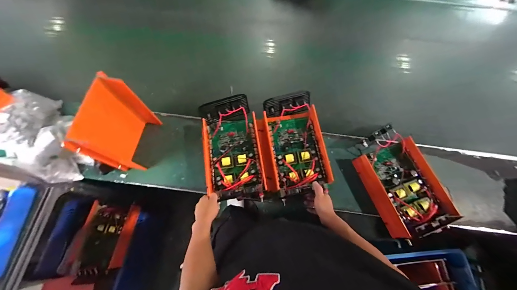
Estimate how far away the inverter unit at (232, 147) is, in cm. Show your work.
Endpoints: (228, 96), (238, 197)
Physical size ≈ 37.6 cm
Size in pixels = √((238 − 228)² + (197 − 96)²) = 101 px
Focal length ≈ 220 px
Depth = focal length × physical size ÷ size in pixels = 220 × 37.6 ÷ 101 = 81.9 cm
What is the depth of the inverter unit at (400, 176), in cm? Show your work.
Endpoints: (372, 133), (430, 234)
Physical size ≈ 40.4 cm
Size in pixels = √((430 − 372)² + (234 − 133)²) = 116 px
Depth = focal length × physical size ÷ size in pixels = 220 × 40.4 ÷ 116 = 76.6 cm
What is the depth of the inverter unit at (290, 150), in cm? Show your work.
Endpoints: (279, 95), (300, 192)
Physical size ≈ 36.8 cm
Size in pixels = √((300 − 279)² + (192 − 95)²) = 99 px
Depth = focal length × physical size ÷ size in pixels = 220 × 36.8 ÷ 99 = 81.8 cm
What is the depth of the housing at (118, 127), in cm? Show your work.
Endpoints: (65, 135), (146, 169)
Physical size ≈ 28.8 cm
Size in pixels = √((146 − 65)² + (169 − 135)²) = 88 px
Depth = focal length × physical size ÷ size in pixels = 220 × 28.8 ÷ 88 = 72.0 cm
